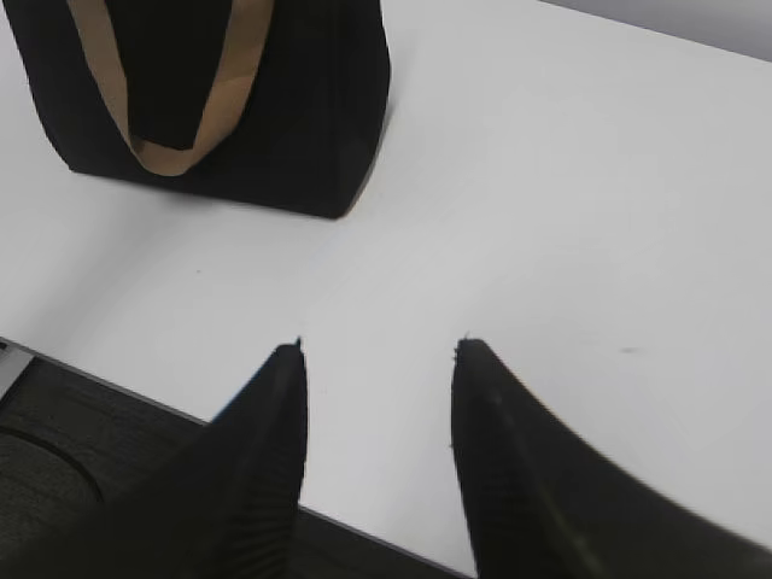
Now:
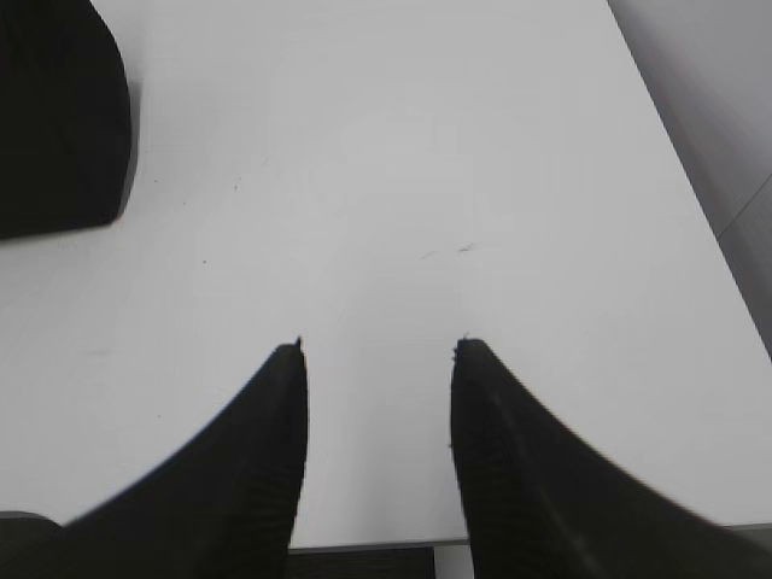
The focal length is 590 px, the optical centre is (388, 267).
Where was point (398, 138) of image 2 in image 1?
[601, 222]
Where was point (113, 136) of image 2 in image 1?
[363, 149]
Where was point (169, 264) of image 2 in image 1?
[370, 268]
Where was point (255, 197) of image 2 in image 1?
[456, 234]
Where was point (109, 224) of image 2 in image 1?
[335, 220]
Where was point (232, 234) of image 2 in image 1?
[427, 260]
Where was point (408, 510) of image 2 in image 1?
hidden
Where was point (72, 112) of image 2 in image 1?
[345, 129]
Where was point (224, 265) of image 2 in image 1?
[413, 285]
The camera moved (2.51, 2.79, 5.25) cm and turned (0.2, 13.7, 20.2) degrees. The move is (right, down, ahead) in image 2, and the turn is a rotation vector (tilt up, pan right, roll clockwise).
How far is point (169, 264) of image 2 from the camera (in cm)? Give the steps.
Match in image 1: (370, 268)
Lens distortion: small
Corrected for the turn = (370, 268) rotated by (-0.2, -13.7, -20.2) degrees = (230, 302)
Parallax in x = 230 - 169 = 61 px
Pixels from centre = 230 - 388 = -158 px
Depth = (focal length · move right - pixels from centre · move ahead) / parallax = (590 · 2.51 - (-158) · 5.25) / 61 = (1480.9 - (-829.5)) / 61 = 2310.4 / 61 = 37.9 cm
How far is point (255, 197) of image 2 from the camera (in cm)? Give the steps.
Match in image 1: (456, 234)
Lens distortion: small
Corrected for the turn = (456, 234) rotated by (-0.2, -13.7, -20.2) degrees = (302, 239)
Parallax in x = 302 - 255 = 47 px
Pixels from centre = 302 - 388 = -86 px
Depth = (focal length · move right - pixels from centre · move ahead) / parallax = (590 · 2.51 - (-86) · 5.25) / 47 = (1480.9 - (-451.5)) / 47 = 1932.4 / 47 = 41.1 cm
